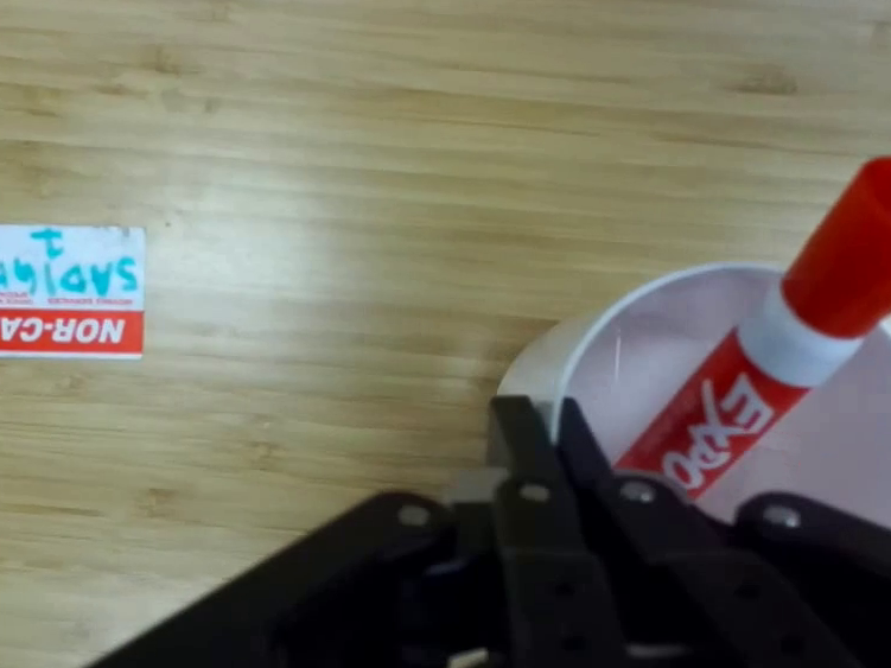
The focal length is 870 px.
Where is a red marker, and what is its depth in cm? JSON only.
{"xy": [720, 411], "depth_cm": 15.8}
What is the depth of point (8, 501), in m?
0.252
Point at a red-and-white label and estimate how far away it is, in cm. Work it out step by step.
Pixel: (57, 291)
Edge pixels: (54, 357), (56, 225)
Apparent size = sqrt((56 - 54)^2 + (357 - 225)^2) = 132 px
Actual size ≈ 3.8 cm
Distance from the camera = focal length * actual size / apparent size = 870 * 3.8 / 132 = 25.0 cm
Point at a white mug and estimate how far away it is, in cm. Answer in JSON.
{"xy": [874, 436], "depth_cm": 18.8}
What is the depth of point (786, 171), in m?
0.256
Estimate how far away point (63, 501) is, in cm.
25.2
